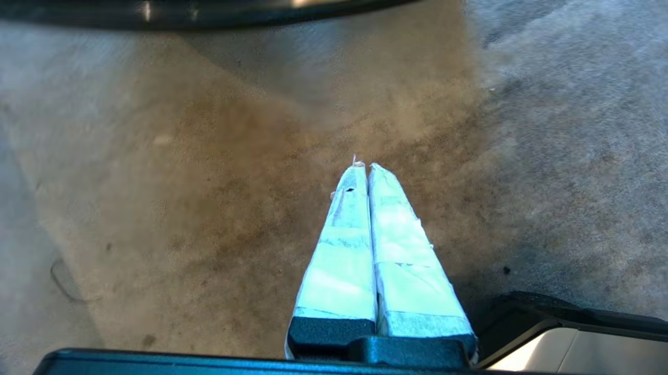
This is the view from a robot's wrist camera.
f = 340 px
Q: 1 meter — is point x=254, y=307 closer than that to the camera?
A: Yes
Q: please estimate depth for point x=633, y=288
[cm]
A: Around 58.6 centimeters.
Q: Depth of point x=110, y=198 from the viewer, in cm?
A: The depth is 57.2 centimeters.
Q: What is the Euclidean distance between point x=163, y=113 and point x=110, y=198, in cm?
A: I'd say 17.1 centimeters.
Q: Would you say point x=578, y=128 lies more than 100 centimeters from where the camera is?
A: No
